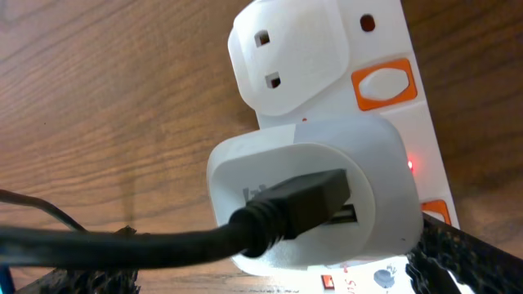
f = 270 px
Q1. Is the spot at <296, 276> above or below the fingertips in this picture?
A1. below

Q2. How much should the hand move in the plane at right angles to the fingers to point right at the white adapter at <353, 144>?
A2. 26 millimetres right, then 41 millimetres up

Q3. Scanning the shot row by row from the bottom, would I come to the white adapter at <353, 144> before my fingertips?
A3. no

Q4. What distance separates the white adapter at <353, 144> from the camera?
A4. ~72 millimetres

